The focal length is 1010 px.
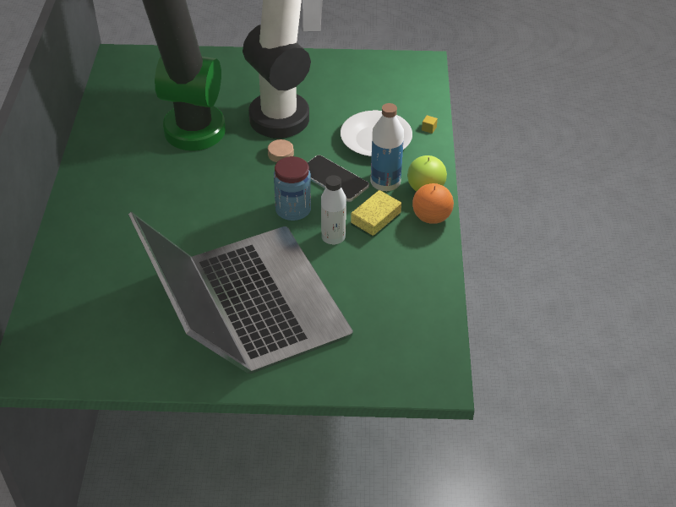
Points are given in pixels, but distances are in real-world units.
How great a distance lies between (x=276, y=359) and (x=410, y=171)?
52.7cm

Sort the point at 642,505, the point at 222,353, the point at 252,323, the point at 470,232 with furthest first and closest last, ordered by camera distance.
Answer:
the point at 470,232
the point at 642,505
the point at 252,323
the point at 222,353

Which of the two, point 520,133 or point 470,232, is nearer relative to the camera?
point 470,232

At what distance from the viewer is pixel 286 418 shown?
2.557m

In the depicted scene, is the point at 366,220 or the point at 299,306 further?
the point at 366,220

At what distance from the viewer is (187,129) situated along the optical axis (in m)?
2.206

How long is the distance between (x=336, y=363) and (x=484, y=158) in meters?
1.595

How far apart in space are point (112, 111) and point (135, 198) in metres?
0.306

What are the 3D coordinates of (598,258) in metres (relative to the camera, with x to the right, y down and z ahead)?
(0.759, 0.016, 2.947)

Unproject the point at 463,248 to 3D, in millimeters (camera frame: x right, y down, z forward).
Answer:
(368, -14, 2973)

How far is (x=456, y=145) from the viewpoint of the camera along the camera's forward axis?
3295mm

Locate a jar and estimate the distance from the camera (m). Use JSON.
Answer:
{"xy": [292, 188], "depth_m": 1.997}

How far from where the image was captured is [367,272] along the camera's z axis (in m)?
1.969

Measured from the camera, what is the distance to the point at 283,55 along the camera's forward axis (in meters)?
2.098

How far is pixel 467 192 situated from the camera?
3.142 m

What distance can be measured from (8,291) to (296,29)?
0.785m

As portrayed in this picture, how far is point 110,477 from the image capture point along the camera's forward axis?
7.993 feet

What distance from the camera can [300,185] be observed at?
199.6 cm
